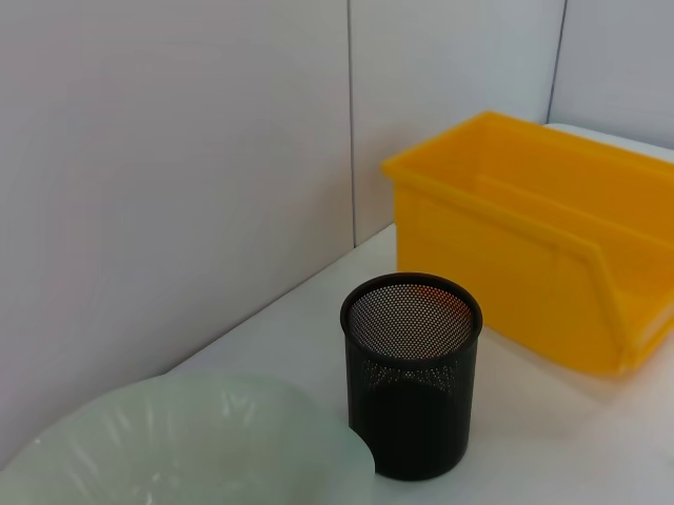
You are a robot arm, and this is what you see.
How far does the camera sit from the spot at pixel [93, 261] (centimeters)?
40.5 centimeters
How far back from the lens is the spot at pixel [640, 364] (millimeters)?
480 millimeters
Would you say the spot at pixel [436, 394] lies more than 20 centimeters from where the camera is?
yep
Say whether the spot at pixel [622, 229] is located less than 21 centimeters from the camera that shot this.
nope
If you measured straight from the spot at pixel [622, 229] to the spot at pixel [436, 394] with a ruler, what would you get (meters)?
0.250 meters
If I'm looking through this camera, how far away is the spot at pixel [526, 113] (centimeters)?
82.8 centimeters
